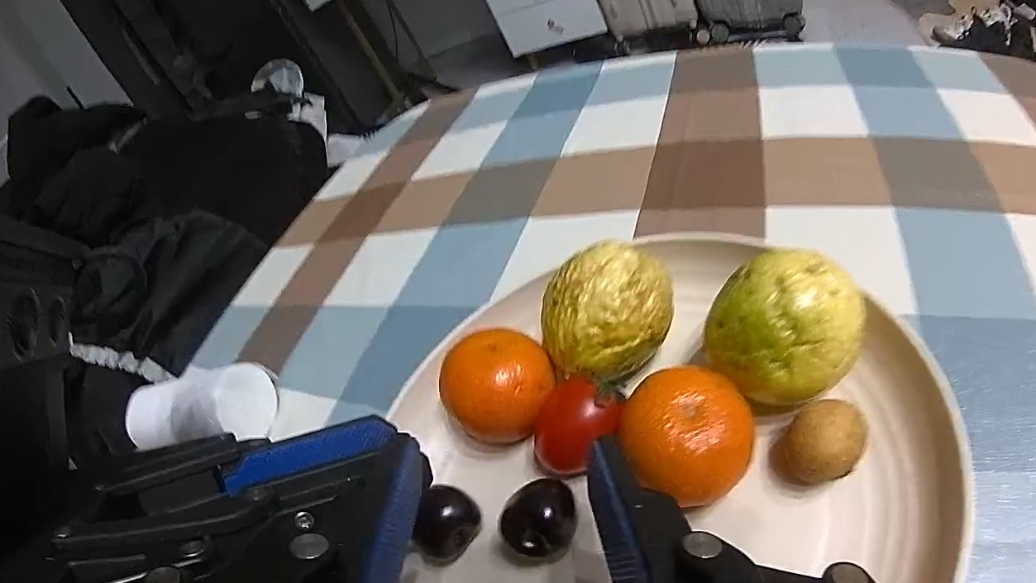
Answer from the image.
1. If the dark plum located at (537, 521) were stacked directly on top of the small brown fruit located at (821, 442), which way would the dark plum have to shift sideways in the image: left or right?
right
2. Say someone nudges the small brown fruit located at (821, 442) straight away from the middle of the picture. Would it slide right or left?
right
3. If y counts upward from the bottom of the image, does max(y of the dark plum, y of the red tomato located at (578, 413)) equal the y of the dark plum?
no
